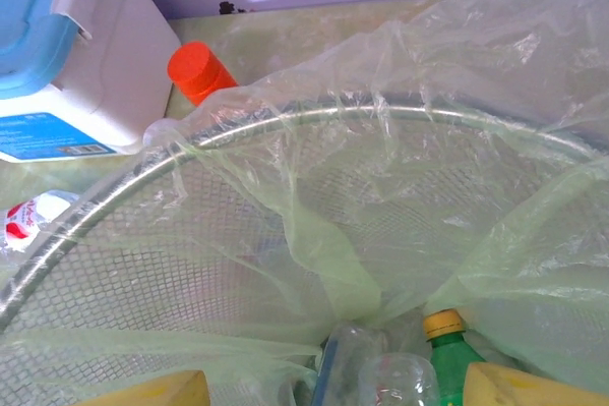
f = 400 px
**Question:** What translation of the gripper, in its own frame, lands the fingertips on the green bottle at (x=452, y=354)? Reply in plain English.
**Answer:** Move 0.094 m to the right, 0.142 m down and 0.167 m forward.

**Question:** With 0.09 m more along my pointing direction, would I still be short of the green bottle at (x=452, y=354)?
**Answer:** Yep.

